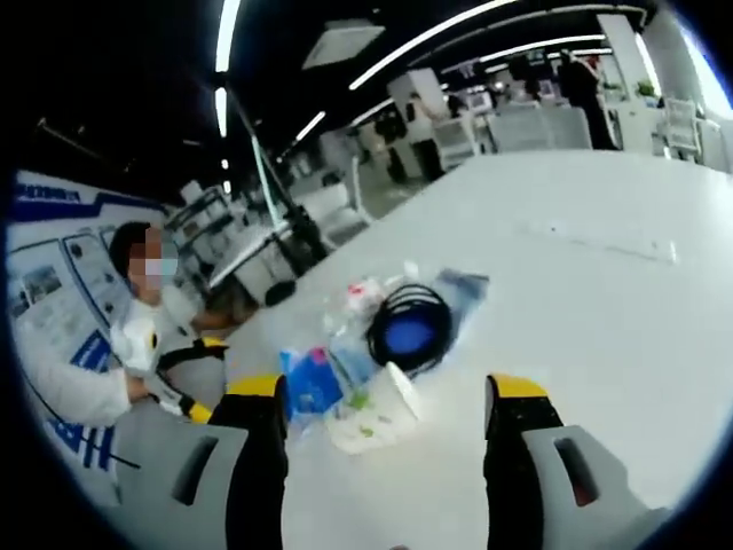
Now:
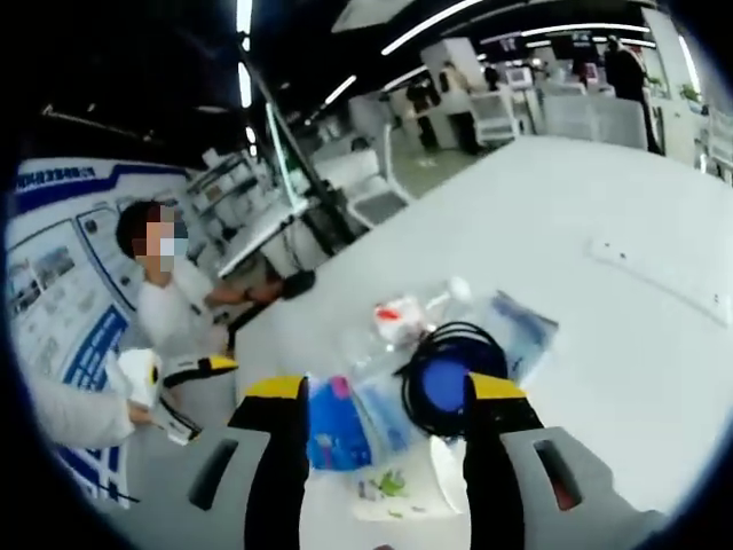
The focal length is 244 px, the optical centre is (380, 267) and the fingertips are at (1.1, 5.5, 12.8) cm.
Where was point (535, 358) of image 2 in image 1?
[472, 308]
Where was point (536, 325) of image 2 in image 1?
[472, 284]
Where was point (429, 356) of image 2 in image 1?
[387, 316]
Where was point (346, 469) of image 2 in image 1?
[323, 409]
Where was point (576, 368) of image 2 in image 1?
[510, 311]
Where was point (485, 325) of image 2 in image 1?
[431, 287]
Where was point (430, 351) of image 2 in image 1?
[388, 313]
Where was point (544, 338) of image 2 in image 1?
[479, 293]
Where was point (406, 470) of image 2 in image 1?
[371, 386]
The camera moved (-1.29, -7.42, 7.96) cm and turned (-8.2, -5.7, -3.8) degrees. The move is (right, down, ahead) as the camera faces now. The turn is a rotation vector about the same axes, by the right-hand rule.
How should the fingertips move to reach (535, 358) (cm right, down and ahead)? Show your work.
In image 1: (472, 308)
Lens distortion: too large to triangulate
Depth by eye ≈ 19.2 cm
Right of the camera ≈ 15.2 cm
Down from the camera ≈ 8.9 cm
Offset = (right, down, depth) - fingertips = (15.2, 8.9, 19.2) - (1.1, 5.5, 12.8) = (14.1, 3.4, 6.4) cm
Between the fingers? no
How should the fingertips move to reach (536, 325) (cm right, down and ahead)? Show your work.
In image 1: (472, 284)
Lens distortion: too large to triangulate
Depth by eye ≈ 21.2 cm
Right of the camera ≈ 16.3 cm
Down from the camera ≈ 6.2 cm
Offset = (right, down, depth) - fingertips = (16.3, 6.2, 21.2) - (1.1, 5.5, 12.8) = (15.2, 0.7, 8.4) cm
Between the fingers? no
